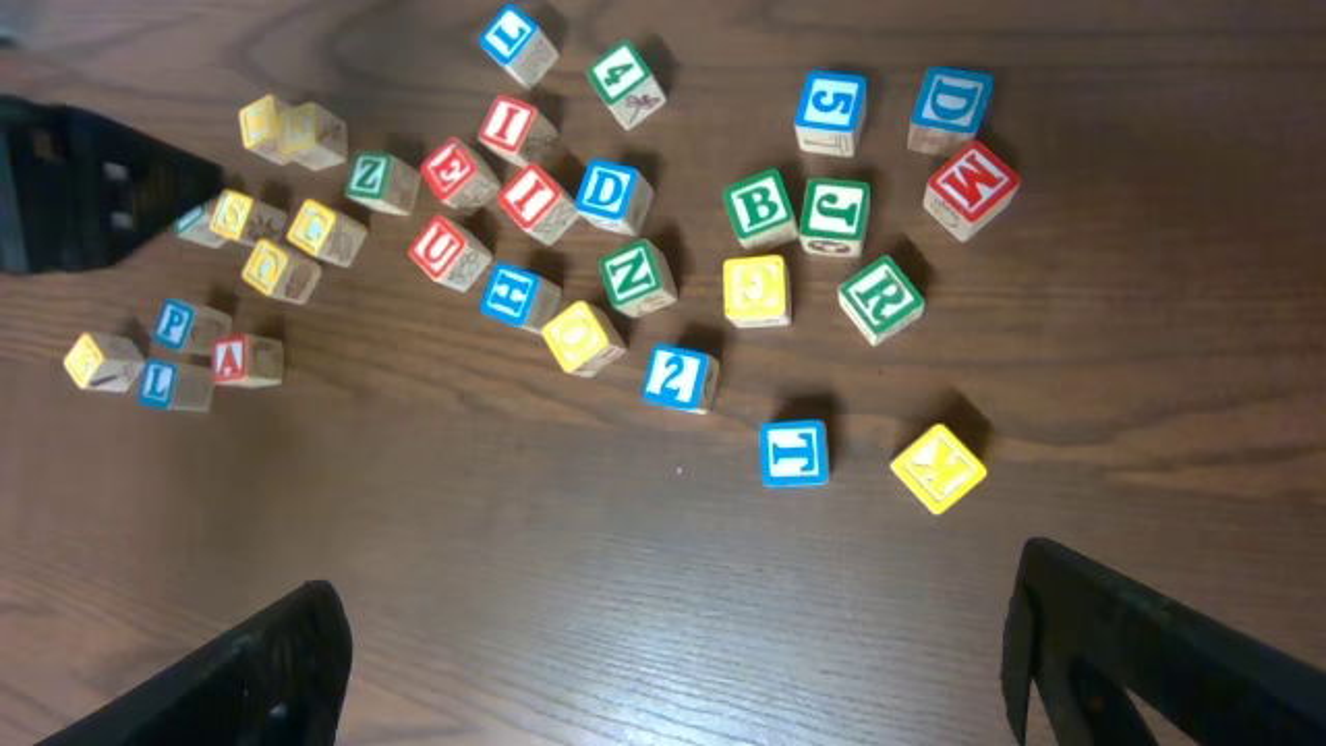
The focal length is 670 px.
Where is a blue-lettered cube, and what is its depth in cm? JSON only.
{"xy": [794, 442], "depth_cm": 32.0}
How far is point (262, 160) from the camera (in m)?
0.485
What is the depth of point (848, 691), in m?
0.328
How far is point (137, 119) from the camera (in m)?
0.531
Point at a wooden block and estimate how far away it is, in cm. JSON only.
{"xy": [974, 185], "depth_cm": 31.0}
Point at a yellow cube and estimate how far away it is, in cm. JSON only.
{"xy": [937, 467], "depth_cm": 30.1}
